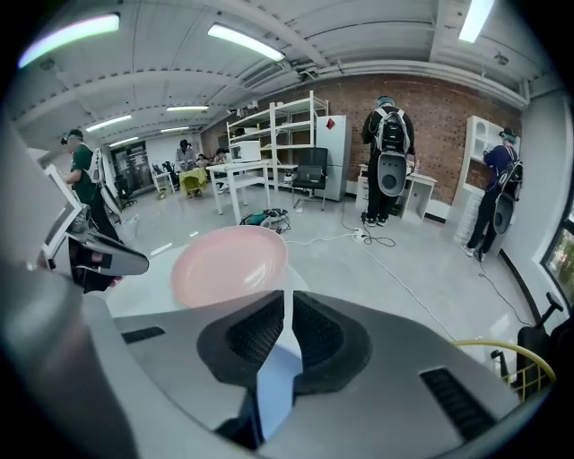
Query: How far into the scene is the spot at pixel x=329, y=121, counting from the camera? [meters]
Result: 1.852 meters
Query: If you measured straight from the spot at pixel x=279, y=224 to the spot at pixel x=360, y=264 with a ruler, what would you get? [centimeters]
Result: 104.4 centimeters
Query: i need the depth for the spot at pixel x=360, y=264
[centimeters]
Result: 108.9 centimeters
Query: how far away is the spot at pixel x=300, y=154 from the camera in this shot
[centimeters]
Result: 228.8 centimeters
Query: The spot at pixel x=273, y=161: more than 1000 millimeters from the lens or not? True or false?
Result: true
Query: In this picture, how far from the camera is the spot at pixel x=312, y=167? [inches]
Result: 75.2 inches
